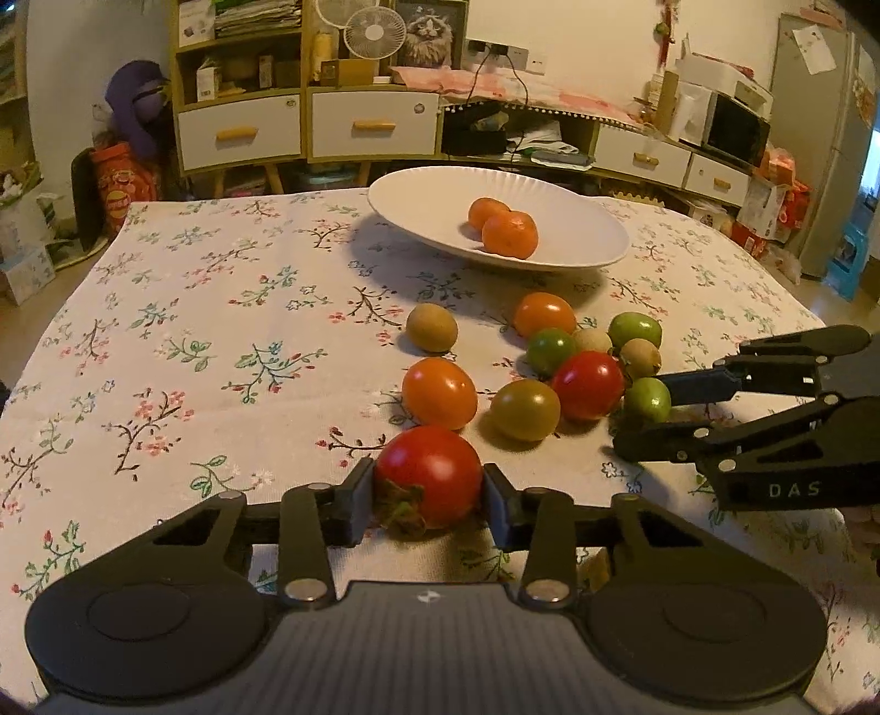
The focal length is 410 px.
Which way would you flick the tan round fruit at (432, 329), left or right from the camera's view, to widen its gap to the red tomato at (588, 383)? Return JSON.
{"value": "left"}
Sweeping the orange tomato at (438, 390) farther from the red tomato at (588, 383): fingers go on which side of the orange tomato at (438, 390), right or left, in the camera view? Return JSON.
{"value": "right"}
